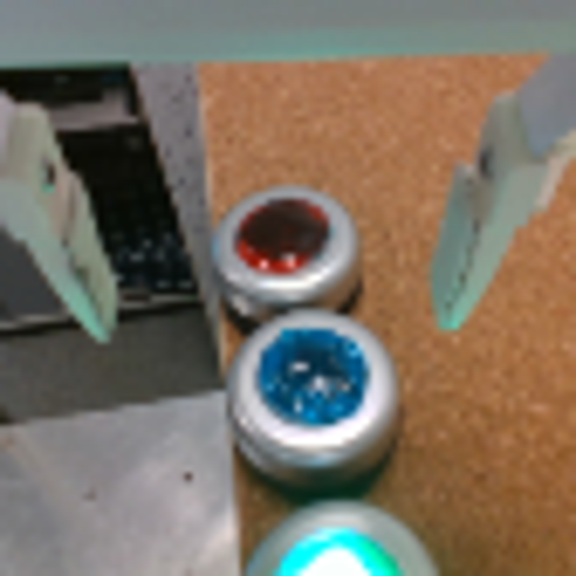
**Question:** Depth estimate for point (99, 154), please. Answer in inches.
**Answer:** I'd say 64.9 in.

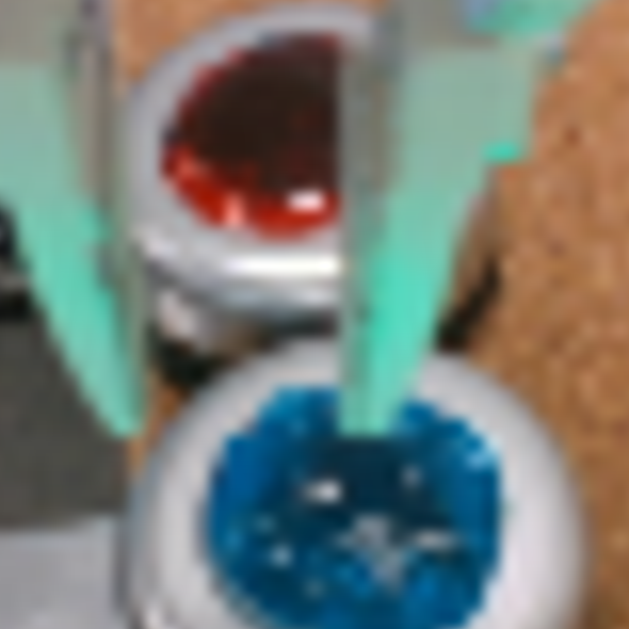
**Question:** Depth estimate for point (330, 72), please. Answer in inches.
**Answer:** I'd say 11.1 in.

